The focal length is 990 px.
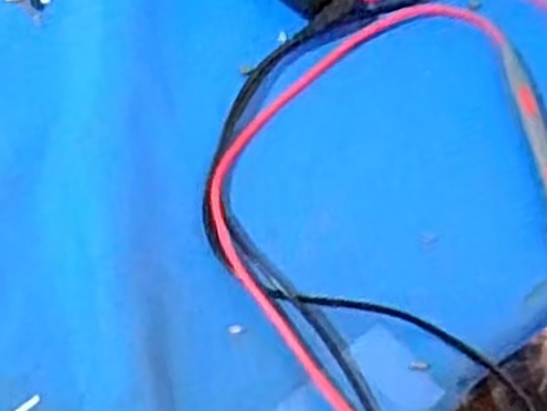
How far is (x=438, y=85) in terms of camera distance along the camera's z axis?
519mm

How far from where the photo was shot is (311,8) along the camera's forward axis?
20.34 inches

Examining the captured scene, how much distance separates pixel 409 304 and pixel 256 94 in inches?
5.24

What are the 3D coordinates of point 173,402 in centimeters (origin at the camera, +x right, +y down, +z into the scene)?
(-4.1, 8.2, 41.3)

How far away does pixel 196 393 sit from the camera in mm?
417

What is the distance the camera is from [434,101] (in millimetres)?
514

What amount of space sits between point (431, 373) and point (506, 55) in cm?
18.5

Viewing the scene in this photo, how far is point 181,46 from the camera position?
51.6 cm

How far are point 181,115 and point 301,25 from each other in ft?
0.278

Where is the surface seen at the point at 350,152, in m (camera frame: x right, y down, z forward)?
(0.039, -0.027, 0.498)

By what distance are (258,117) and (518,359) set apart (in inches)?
27.11

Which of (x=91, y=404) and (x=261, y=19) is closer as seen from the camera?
(x=91, y=404)

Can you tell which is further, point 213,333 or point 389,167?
point 389,167

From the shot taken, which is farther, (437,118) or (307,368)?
(437,118)

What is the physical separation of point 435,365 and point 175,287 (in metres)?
0.119

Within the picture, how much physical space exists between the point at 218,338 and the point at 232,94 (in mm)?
135

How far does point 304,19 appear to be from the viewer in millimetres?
521

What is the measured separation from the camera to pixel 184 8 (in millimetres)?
529

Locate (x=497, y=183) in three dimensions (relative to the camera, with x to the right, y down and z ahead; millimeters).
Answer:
(110, -11, 486)

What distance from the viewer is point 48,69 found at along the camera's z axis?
0.501m

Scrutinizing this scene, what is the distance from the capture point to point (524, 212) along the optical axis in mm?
477
